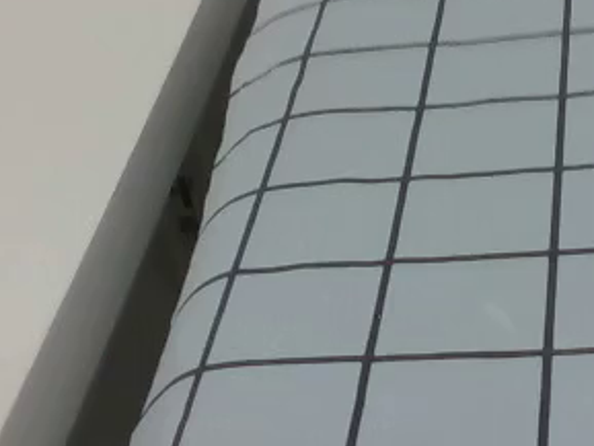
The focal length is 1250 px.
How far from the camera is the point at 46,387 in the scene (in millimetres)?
411

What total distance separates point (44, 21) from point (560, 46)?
269 millimetres

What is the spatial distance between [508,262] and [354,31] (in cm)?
16.3

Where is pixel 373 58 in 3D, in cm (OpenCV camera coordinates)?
(2.8, -6.1, 46.6)

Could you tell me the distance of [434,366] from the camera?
0.33 meters

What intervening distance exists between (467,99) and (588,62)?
4.5 cm

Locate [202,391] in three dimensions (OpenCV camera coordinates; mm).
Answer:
(-26, 46, 344)

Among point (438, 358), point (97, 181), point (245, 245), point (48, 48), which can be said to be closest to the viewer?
point (438, 358)

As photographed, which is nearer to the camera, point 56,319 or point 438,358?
point 438,358

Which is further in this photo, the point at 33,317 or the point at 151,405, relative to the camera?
the point at 33,317

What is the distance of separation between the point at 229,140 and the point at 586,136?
127 millimetres

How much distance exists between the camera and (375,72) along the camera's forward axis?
0.46 meters

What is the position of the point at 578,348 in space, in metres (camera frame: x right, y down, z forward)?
(0.073, 0.033, 0.320)

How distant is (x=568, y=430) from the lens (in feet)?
0.98

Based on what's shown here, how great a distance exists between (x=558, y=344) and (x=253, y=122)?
168mm

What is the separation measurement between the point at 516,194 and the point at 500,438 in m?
0.10

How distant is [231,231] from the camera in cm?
40.1

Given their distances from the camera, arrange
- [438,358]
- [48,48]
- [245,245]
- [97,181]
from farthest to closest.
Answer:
[48,48]
[97,181]
[245,245]
[438,358]

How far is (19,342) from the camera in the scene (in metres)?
0.42

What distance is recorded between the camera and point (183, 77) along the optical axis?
560mm

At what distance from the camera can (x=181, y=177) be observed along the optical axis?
1.793ft

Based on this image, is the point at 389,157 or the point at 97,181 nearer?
the point at 389,157

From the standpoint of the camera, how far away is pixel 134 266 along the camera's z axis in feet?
1.55
